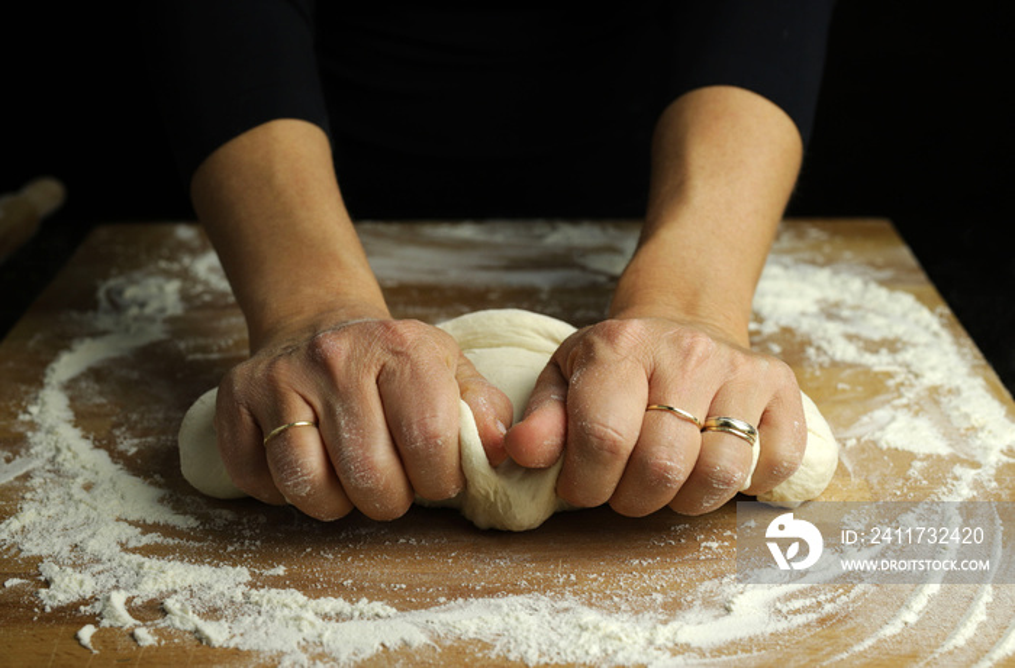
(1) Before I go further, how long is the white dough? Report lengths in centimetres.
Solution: About 24.5 cm, I think.
